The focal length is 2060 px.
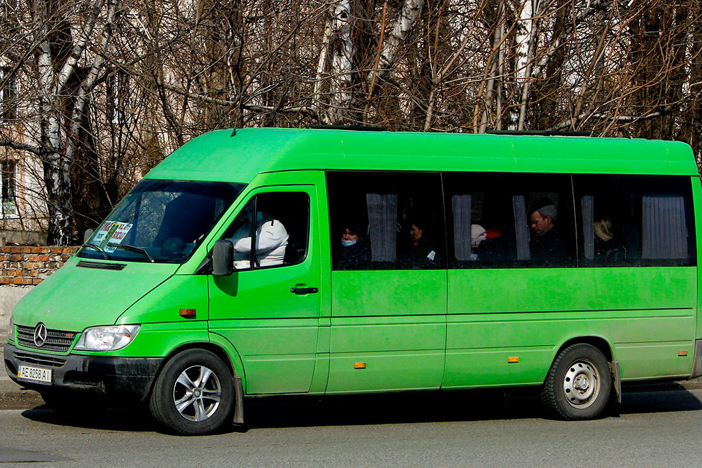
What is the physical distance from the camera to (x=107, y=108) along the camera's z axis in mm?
29422

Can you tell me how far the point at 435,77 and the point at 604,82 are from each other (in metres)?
3.74

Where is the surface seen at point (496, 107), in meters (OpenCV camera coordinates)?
(2.20, -1.92, 31.06)

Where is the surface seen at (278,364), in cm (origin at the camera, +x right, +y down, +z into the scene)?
(-59, 105, 1659)

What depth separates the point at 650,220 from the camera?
1991 cm

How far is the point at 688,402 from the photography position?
21.9 metres

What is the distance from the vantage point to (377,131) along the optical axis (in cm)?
1845

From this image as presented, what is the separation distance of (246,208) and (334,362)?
1.52m

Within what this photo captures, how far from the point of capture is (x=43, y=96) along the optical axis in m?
27.8

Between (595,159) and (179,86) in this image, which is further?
(179,86)

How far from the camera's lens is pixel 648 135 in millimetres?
38392

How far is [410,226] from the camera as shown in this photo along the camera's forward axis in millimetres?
17842

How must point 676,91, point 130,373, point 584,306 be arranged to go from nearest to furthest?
point 130,373 → point 584,306 → point 676,91

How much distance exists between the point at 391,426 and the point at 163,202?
2908 millimetres

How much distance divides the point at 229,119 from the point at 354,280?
10.7 metres

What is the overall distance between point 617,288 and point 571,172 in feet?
3.84

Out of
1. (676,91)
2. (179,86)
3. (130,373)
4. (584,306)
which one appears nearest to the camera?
(130,373)

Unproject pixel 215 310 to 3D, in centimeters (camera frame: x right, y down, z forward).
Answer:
(-106, 59, 1606)

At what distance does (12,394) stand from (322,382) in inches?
150

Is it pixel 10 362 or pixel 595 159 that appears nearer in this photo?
pixel 10 362

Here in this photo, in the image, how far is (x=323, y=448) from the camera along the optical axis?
614 inches

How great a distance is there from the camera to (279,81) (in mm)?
28180

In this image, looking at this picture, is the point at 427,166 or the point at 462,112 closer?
the point at 427,166
